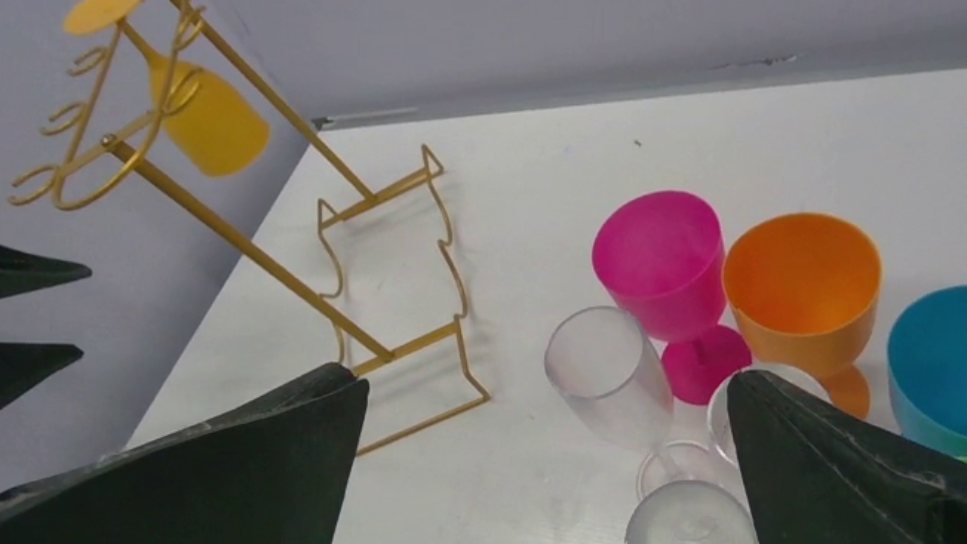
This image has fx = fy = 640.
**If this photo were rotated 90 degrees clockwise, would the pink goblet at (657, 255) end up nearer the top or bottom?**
bottom

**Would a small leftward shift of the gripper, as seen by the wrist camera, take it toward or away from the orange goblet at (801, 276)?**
away from

